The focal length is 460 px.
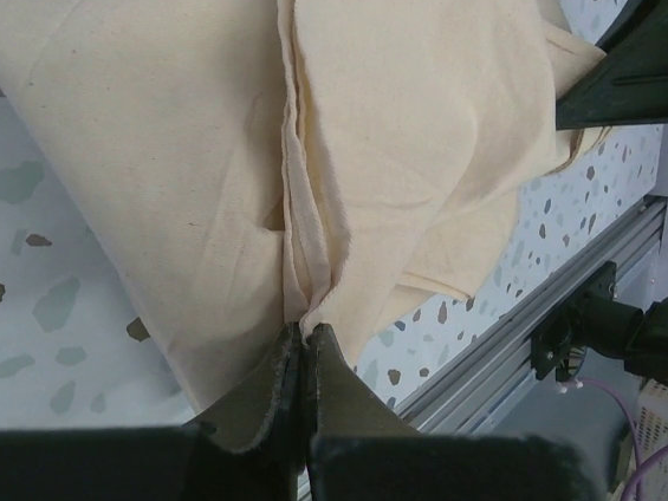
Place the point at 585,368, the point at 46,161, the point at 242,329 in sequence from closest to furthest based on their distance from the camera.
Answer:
the point at 242,329 < the point at 46,161 < the point at 585,368

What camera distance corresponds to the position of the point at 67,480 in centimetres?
3.1

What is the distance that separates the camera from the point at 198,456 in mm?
35

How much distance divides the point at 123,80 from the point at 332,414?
12.6 centimetres

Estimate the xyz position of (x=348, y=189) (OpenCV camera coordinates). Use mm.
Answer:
(5, -22, 169)

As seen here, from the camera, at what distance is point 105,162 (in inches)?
5.66

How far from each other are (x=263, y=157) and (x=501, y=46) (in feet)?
0.442

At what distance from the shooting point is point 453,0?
0.203m

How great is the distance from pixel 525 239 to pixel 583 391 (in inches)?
13.64

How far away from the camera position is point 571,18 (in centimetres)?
40.7

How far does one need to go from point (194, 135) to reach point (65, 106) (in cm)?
3.9

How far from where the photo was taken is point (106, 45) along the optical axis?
0.144 m

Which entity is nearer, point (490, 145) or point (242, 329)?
point (242, 329)

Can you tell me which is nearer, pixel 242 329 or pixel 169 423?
pixel 242 329

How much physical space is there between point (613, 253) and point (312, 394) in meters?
0.643

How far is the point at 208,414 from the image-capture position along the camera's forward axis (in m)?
0.080

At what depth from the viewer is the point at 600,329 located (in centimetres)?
51.7

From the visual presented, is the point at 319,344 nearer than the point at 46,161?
Yes

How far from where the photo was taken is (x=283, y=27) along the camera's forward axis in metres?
0.157

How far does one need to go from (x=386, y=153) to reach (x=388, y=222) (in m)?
0.029

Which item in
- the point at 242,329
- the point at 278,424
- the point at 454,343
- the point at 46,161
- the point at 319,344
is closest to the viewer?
the point at 278,424

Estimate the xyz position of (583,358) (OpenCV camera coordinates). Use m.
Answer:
(0.331, 0.144, 0.604)

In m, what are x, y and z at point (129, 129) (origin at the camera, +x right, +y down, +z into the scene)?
(-0.065, -0.039, 0.146)
